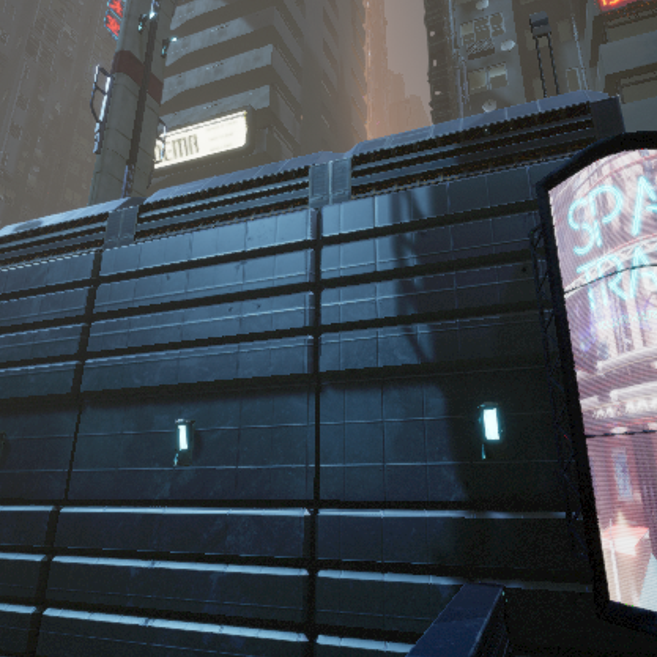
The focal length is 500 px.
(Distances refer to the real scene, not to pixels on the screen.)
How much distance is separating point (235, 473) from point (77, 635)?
14.0 feet

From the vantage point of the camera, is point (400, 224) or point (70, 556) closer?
point (400, 224)

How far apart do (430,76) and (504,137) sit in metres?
18.2

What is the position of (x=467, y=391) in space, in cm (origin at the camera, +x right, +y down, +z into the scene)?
(242, 107, 865)

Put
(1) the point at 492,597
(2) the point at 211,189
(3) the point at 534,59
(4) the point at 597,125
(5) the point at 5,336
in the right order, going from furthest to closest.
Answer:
(3) the point at 534,59 > (5) the point at 5,336 > (2) the point at 211,189 > (4) the point at 597,125 > (1) the point at 492,597

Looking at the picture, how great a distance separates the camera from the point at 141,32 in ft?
66.6

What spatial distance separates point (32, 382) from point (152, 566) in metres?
5.60

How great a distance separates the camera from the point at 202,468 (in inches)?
411

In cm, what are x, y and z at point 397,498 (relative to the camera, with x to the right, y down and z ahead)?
(121, 287, 870)

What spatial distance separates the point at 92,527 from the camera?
10914 mm

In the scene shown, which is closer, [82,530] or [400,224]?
[400,224]

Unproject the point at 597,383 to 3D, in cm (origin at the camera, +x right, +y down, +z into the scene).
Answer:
(431, 87, 782)

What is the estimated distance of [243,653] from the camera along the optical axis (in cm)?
895

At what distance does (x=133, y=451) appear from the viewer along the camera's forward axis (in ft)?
36.9

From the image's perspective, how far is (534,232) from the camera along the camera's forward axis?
8535mm

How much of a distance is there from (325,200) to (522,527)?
7456 millimetres

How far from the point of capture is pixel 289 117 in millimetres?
30433

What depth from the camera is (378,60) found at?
224ft

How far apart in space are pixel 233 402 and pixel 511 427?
214 inches

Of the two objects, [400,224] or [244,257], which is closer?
[400,224]

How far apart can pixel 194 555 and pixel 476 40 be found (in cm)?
2455

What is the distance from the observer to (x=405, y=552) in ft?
27.1

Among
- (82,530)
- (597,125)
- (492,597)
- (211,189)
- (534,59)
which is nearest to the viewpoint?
(492,597)
